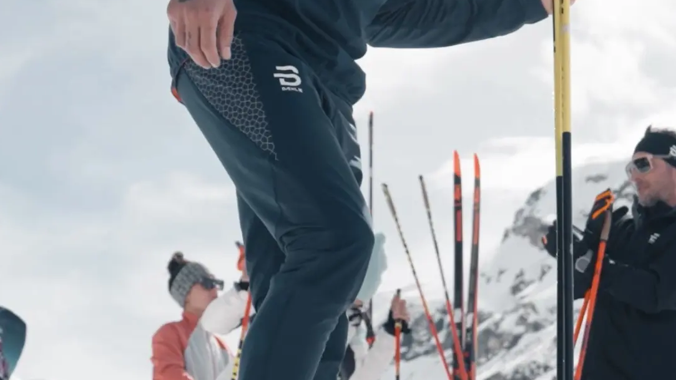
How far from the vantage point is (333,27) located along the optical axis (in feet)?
5.83

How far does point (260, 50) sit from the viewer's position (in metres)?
1.61

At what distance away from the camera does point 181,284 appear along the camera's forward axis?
4.90 metres

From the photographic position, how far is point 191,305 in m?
4.79

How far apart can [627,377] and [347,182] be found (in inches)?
89.4

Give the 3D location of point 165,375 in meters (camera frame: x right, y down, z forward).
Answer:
(-0.83, 0.90, 4.20)

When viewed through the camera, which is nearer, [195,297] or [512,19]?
[512,19]

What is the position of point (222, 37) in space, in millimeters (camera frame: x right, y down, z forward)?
(-197, -261, 1486)

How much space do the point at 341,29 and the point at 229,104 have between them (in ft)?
1.11

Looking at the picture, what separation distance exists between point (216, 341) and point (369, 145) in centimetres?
364

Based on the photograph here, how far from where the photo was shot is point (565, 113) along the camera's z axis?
5.62ft

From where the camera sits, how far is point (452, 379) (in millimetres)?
5058

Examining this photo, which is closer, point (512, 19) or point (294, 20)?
point (294, 20)

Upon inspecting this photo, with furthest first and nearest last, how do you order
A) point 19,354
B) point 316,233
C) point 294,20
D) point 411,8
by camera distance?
1. point 19,354
2. point 411,8
3. point 294,20
4. point 316,233

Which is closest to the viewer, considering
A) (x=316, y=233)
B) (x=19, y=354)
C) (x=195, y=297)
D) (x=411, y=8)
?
(x=316, y=233)

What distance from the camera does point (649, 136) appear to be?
392 centimetres

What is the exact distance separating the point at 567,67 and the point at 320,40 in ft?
1.66

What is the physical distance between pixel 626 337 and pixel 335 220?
2.37 meters

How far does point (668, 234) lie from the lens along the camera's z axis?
3.60 m

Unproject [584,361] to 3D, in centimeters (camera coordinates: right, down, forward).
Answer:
(100, 70, 351)

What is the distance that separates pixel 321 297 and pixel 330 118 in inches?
16.5

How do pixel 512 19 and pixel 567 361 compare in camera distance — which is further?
pixel 512 19

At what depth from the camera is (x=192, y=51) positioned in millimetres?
1488
